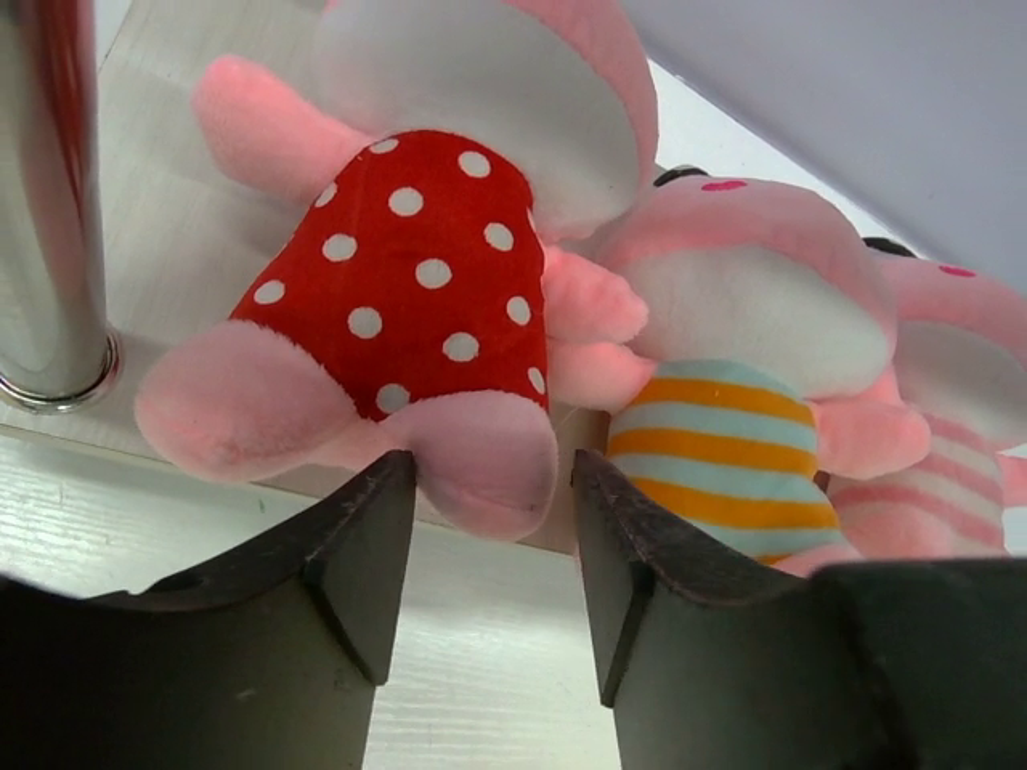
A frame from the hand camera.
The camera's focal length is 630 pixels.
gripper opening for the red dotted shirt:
7.2cm.
